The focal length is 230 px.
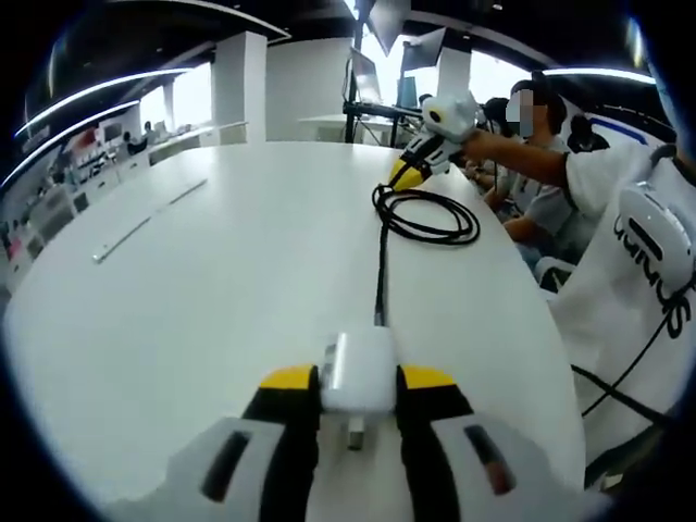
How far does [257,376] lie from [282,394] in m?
0.061

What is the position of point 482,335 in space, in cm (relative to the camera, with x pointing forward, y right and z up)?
(15.2, 10.3, -6.0)

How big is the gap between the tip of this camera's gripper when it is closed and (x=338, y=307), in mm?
50

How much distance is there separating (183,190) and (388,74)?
4410 mm

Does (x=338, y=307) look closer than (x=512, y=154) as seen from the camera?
Yes

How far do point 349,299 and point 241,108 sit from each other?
178.53 inches

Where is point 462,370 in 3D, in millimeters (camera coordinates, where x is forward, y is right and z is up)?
(130, 76, -76)

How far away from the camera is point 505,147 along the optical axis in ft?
0.948

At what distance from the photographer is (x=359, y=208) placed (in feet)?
1.002

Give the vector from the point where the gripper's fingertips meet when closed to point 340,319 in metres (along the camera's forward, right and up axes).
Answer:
(0.039, -0.005, 0.007)

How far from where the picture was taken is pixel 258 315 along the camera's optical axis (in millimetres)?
160

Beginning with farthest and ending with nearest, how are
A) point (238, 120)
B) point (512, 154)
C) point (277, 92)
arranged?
point (277, 92), point (238, 120), point (512, 154)

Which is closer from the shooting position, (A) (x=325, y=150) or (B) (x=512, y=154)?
(B) (x=512, y=154)

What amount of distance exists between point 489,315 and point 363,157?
497mm

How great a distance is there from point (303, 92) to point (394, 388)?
536.0cm

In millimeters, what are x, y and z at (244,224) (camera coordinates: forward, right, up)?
(262, -134, 43)

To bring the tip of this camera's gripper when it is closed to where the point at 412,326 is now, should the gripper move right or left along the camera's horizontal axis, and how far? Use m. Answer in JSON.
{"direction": "right", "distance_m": 0.047}

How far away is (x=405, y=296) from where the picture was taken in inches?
7.24

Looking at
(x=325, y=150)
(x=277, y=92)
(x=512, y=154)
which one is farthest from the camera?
(x=277, y=92)

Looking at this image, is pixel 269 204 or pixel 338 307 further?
pixel 269 204

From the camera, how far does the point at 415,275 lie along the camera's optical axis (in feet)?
0.672

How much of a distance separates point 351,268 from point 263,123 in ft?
16.036

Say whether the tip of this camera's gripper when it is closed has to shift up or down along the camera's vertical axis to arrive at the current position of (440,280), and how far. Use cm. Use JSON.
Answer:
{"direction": "up", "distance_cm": 3.1}

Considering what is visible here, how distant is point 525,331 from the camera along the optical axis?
0.152 meters

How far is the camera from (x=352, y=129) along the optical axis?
888mm

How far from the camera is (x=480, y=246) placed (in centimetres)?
25.1

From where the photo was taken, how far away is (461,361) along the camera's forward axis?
0.445ft
